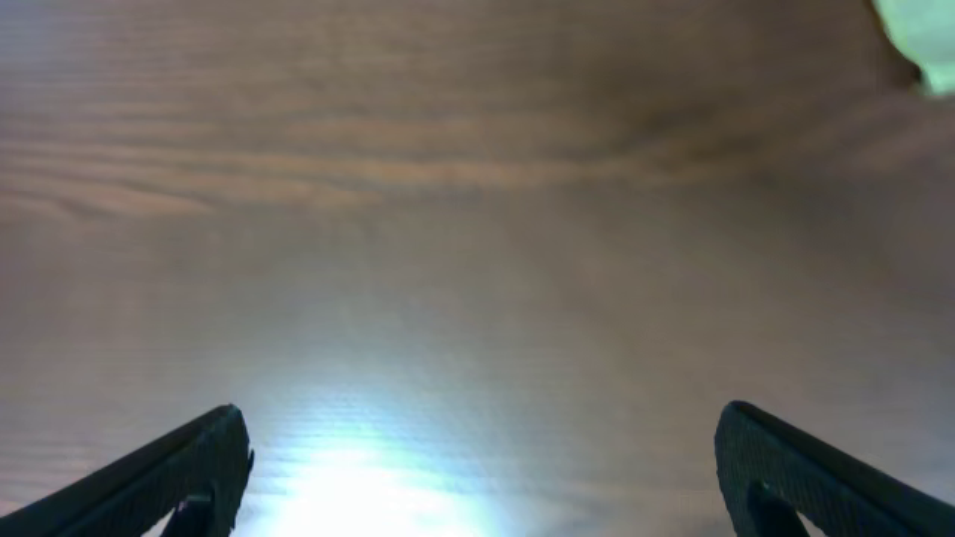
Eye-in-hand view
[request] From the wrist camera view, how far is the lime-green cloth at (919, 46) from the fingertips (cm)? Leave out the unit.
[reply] 31.8
